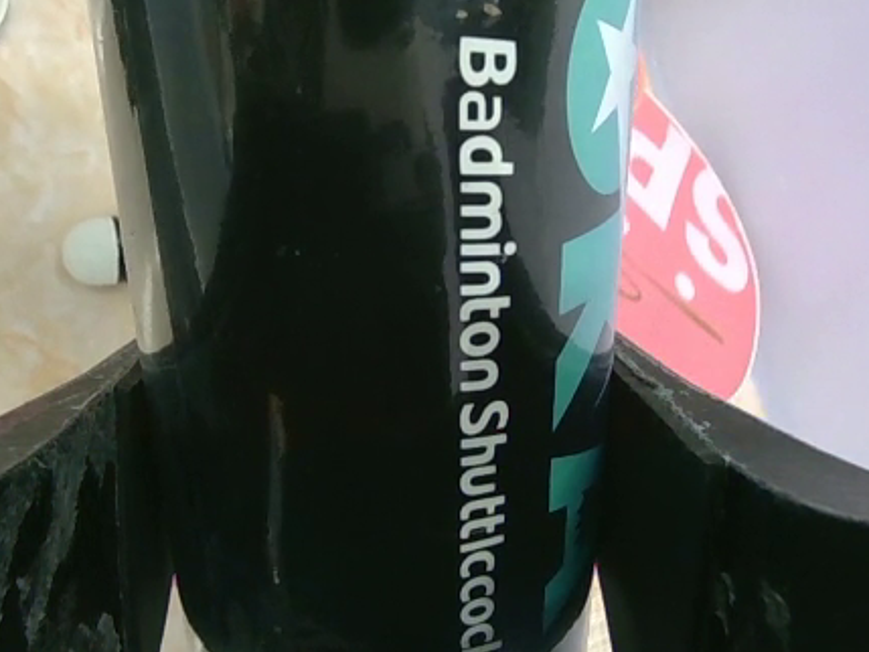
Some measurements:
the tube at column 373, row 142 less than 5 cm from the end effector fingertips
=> No.
